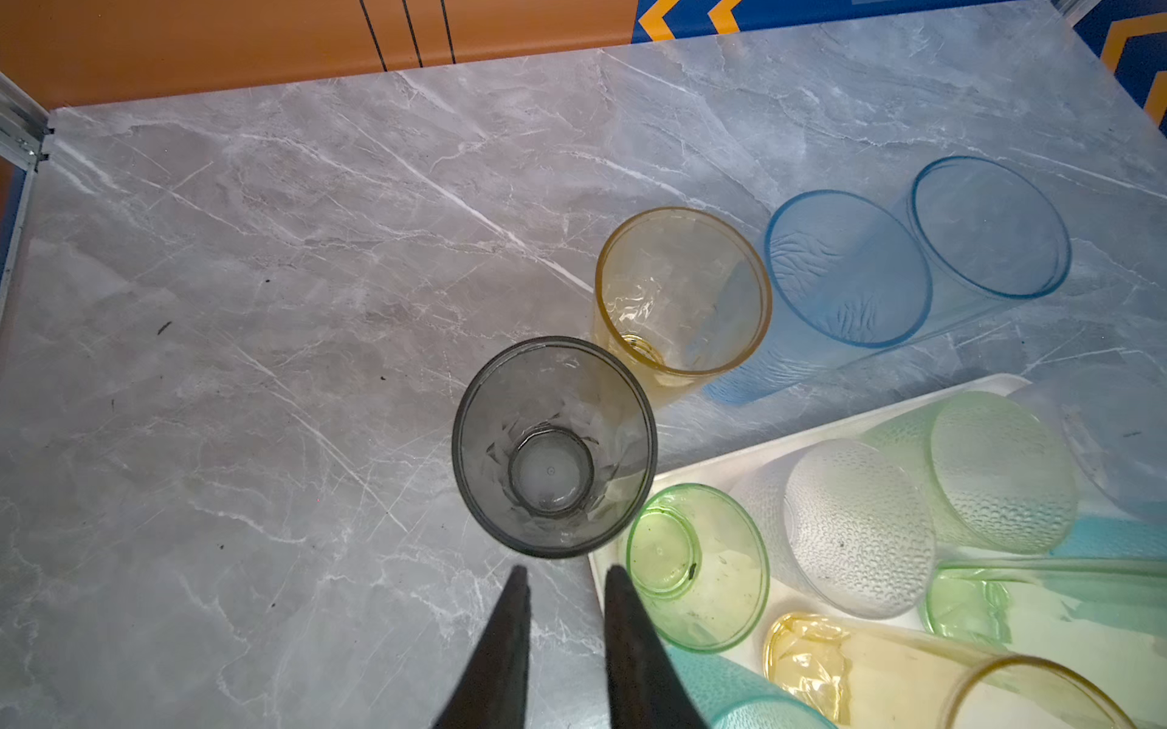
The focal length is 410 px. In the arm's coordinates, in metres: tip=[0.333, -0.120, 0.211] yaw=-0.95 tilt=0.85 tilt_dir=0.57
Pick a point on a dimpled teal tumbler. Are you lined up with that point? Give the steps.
Dimpled teal tumbler: at (735, 700)
Spot straight below the gripper: (555, 570)
Offset right in the picture: about 0.072 m
Offset up in the picture: about -0.045 m
Picture right, in the arm's axes = (cos(yaw), sin(yaw)) = (cos(-0.95), sin(-0.95)) = (0.582, -0.813)
Picture up, in the arm's axes = (-sin(yaw), cos(yaw)) = (0.813, 0.582)
Move = offset right * picture right + offset up * picture up = 0.072 * (0.582, -0.813) + (-0.045) * (0.813, 0.582) = (0.005, -0.085) m
Goal = tip + move = (0.333, -0.120) + (0.005, -0.085) = (0.338, -0.205) m
Length of the move = sqrt(0.005^2 + (-0.085)^2) = 0.085 m
Lined up (within 0.02 m)? 0.085 >= 0.02, so no
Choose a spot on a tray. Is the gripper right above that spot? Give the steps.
Tray: at (719, 472)
Spot straight below the gripper: (555, 570)
Offset right in the picture: about 0.124 m
Offset up in the picture: about 0.049 m
Picture right, in the arm's axes = (cos(yaw), sin(yaw)) = (cos(-0.95), sin(-0.95)) = (0.582, -0.813)
Picture up, in the arm's axes = (-sin(yaw), cos(yaw)) = (0.813, 0.582)
Move = offset right * picture right + offset up * picture up = 0.124 * (0.582, -0.813) + 0.049 * (0.813, 0.582) = (0.112, -0.072) m
Goal = tip + move = (0.333, -0.120) + (0.112, -0.072) = (0.445, -0.192) m
Length of the move = sqrt(0.112^2 + (-0.072)^2) = 0.133 m
Lined up (within 0.02 m)? 0.133 >= 0.02, so no
